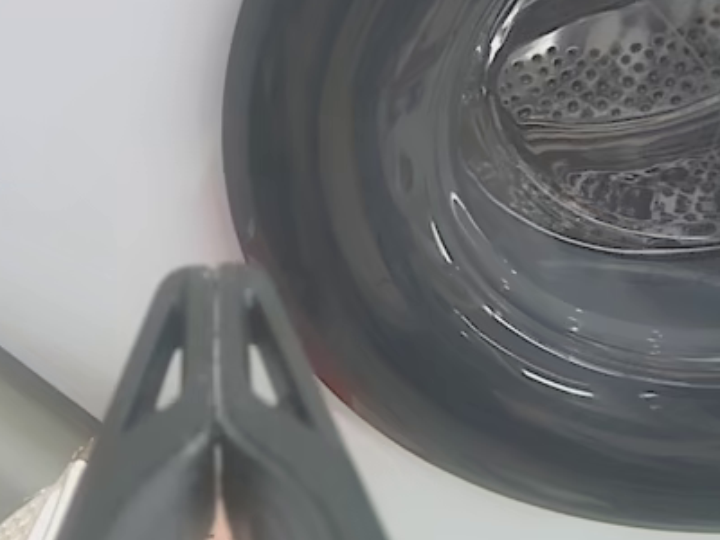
Farther one, the point at column 593, row 107 or the point at column 78, row 236?
The point at column 78, row 236
What's the distance to the point at column 555, row 99 from the camera position? Measure in inches.
17.6 in
How far into the scene is the point at column 571, row 431, counting from the camera? Measure in inches.
19.5 in
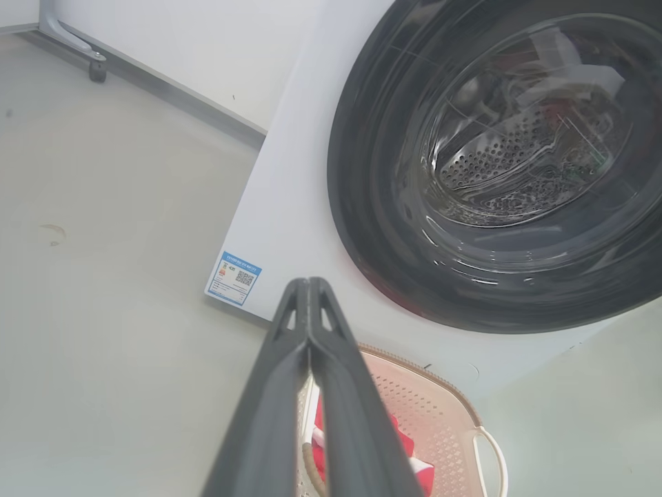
Farther one, the basket seen at column 445, row 428 or the point at column 529, row 274?
The basket seen at column 445, row 428
What's the distance to the point at column 556, row 240 from the camera position? Measure in inches.
17.4 in
How far into the scene is the point at column 616, row 62, counting from the camera? Measure in inches.
13.1 in
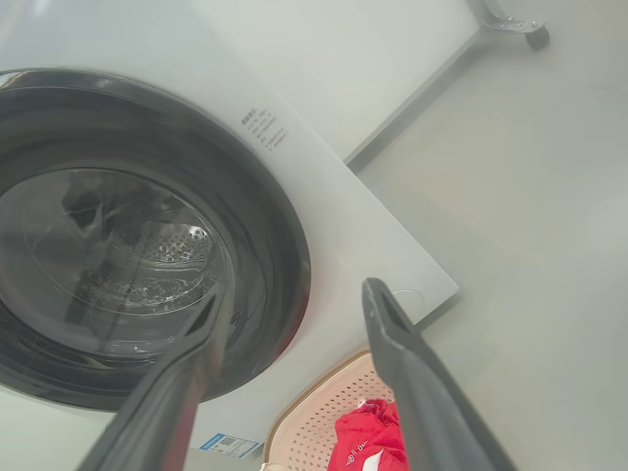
Farther one, the point at column 492, row 389 or the point at column 617, row 33?
The point at column 617, row 33
What's the distance to the basket seen at column 320, row 406 from the camera position? Measure in inches.
19.8 in
How far into the scene is the point at column 421, row 117, counting from the camera? Measure in inches.
38.9 in
